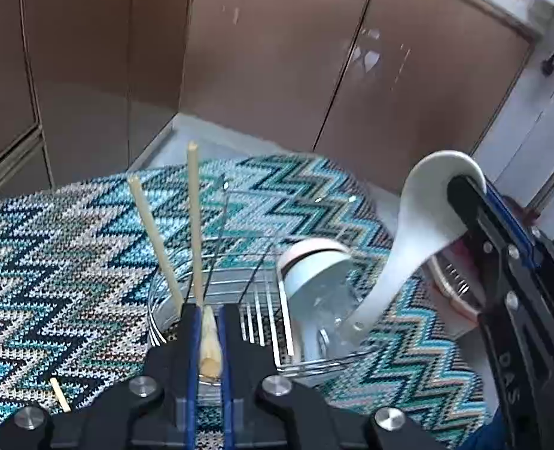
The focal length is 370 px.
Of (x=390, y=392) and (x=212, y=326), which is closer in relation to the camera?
(x=212, y=326)

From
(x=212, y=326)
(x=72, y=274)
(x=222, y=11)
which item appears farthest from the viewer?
(x=222, y=11)

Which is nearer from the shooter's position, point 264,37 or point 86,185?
point 86,185

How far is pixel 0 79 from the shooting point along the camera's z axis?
351 millimetres

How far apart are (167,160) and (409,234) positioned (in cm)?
102.4

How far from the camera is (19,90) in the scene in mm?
397

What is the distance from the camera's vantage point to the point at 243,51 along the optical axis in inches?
36.94

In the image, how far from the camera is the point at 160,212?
370mm

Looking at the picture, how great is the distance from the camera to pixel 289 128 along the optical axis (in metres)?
1.094

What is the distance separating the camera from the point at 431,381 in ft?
1.107

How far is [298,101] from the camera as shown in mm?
1019

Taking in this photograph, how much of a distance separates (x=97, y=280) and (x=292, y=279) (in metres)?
0.203

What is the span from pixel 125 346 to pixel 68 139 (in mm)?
473

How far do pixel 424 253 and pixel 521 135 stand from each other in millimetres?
833

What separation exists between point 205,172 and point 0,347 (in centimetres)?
29.3

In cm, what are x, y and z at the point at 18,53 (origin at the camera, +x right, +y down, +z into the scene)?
(-33.6, -23.4, 36.2)

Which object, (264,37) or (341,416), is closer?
(341,416)

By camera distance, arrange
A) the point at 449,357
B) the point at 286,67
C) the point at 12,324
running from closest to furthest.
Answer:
the point at 12,324
the point at 449,357
the point at 286,67

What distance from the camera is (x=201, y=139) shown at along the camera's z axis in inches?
46.18

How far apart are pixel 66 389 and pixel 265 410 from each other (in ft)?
0.807

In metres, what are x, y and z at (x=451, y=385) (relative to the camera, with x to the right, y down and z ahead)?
(0.195, 0.170, 0.338)

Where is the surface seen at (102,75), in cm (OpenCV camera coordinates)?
(-32.8, -29.1, 60.7)

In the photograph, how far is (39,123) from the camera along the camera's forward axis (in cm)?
47.6
